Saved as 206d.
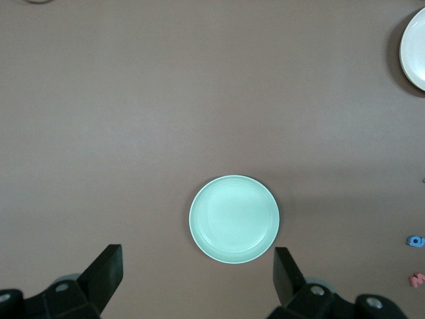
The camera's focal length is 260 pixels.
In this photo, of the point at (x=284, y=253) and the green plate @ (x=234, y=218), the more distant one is the green plate @ (x=234, y=218).
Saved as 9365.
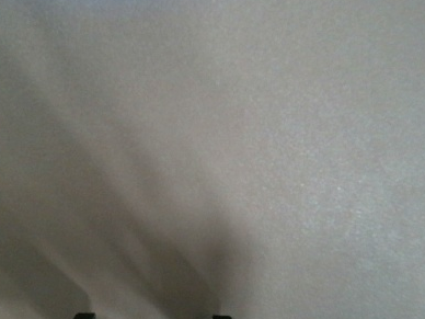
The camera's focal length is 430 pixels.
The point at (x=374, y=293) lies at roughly 15.7 cm from the camera.
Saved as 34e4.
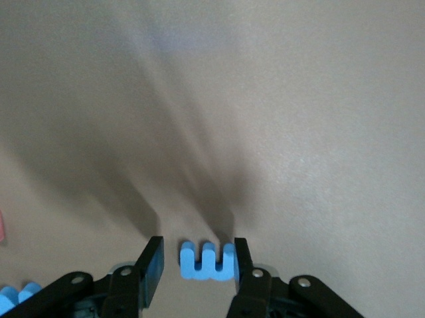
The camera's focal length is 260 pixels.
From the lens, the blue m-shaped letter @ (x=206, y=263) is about 16.6 cm away.
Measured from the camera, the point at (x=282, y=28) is 13.3 cm away.
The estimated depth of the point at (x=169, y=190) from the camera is 16.1 cm.
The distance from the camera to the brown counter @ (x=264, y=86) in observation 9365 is 14.3 cm.
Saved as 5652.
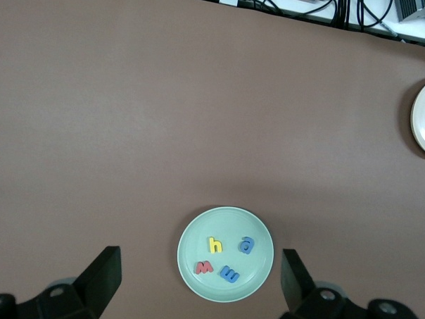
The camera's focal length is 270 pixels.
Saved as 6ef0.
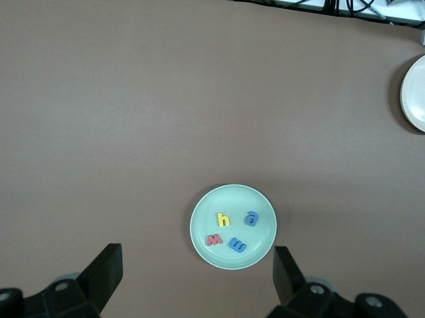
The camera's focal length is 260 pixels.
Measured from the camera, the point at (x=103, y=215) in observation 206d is 59.6 cm away.
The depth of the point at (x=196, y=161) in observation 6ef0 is 59.9 cm.
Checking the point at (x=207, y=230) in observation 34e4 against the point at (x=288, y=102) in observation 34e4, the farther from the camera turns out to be the point at (x=207, y=230) in observation 34e4.
